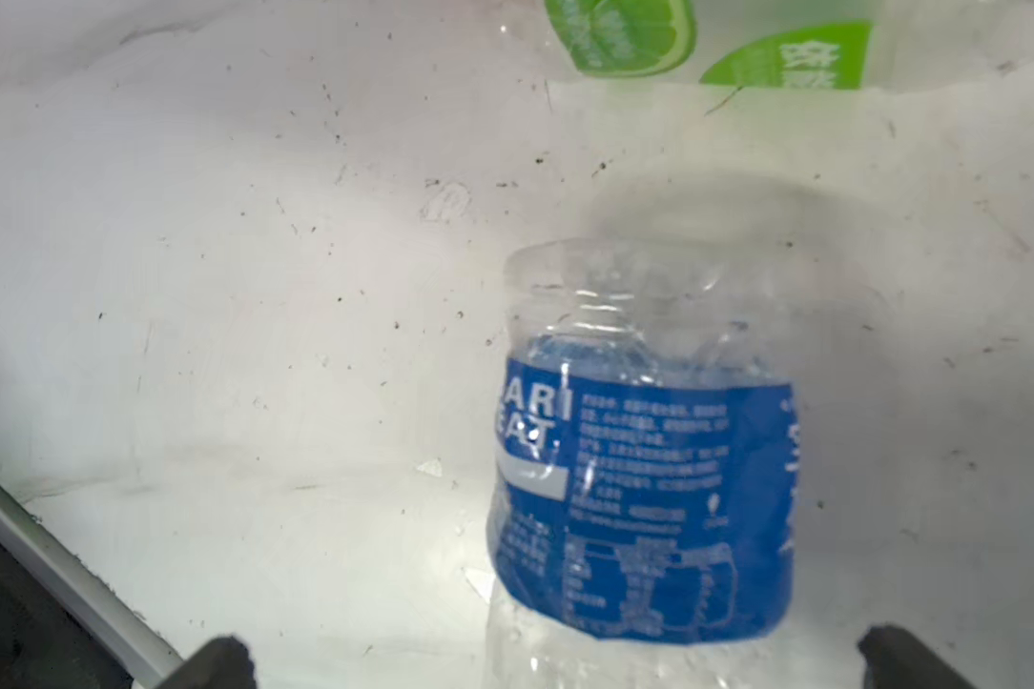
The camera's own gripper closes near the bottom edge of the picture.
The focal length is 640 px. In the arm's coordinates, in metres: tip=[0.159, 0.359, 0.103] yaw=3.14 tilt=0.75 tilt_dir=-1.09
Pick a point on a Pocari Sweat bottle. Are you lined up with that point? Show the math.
Pocari Sweat bottle: at (635, 525)
Where the gripper would land if lowered vertically: (603, 611)
Gap right in the picture ≈ 0.007 m
Gap up in the picture ≈ 0.015 m
Picture right, in the arm's axes = (cos(yaw), sin(yaw)) = (cos(3.14), sin(3.14)) = (-1.000, 0.002)
Picture up, in the arm's axes = (-sin(yaw), cos(yaw)) = (-0.002, -1.000)
Move = gap right × picture right + gap up × picture up = 0.007 × (-1.000, 0.002) + 0.015 × (-0.002, -1.000) = (-0.007, -0.015) m
Target = tip + move = (0.159, 0.359) + (-0.007, -0.015) = (0.152, 0.344) m
Distance to move = √((-0.007)² + (-0.015)²) = 0.017 m
Lined up (within 0.02 m)? 0.017 < 0.02, so yes
